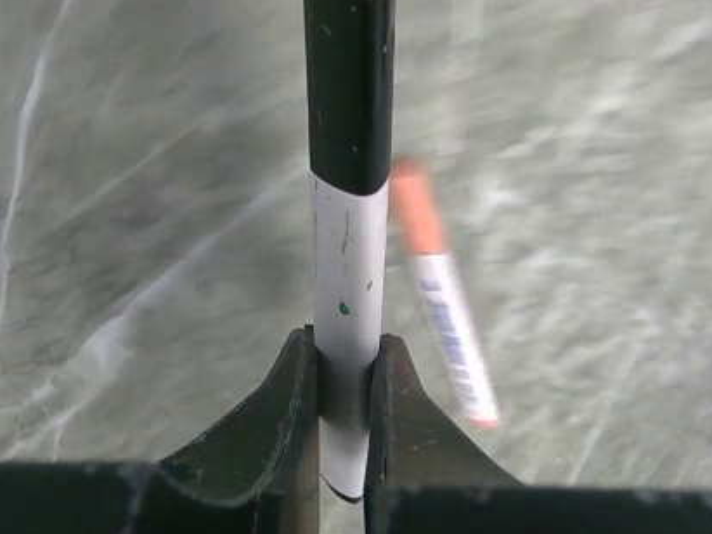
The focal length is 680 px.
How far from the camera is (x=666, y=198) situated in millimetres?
303

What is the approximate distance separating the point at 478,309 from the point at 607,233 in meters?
0.074

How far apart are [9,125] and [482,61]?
139 mm

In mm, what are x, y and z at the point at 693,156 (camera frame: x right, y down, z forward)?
(155, -50, 304)

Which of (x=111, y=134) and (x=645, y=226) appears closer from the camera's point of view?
(x=111, y=134)

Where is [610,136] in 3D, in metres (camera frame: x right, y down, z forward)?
(0.102, -0.052, 0.267)

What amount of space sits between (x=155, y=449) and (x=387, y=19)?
15.7cm

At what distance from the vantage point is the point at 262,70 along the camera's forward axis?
0.179 meters

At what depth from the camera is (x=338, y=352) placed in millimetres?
130

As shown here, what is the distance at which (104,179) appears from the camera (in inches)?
6.58

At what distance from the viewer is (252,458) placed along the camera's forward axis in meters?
0.087

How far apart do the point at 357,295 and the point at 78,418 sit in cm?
10.7

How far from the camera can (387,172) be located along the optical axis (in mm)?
105

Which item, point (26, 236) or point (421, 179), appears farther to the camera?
point (421, 179)

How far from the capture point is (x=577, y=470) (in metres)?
0.348

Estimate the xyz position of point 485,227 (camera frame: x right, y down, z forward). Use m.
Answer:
(0.047, -0.014, 0.246)

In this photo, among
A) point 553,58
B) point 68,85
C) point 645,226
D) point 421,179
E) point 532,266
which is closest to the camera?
point 68,85

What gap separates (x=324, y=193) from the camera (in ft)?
0.350

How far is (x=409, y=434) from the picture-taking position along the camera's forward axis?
94 millimetres

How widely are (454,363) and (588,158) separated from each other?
0.096 metres

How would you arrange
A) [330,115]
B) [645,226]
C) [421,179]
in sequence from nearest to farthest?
[330,115] → [421,179] → [645,226]

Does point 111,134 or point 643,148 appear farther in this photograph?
point 643,148
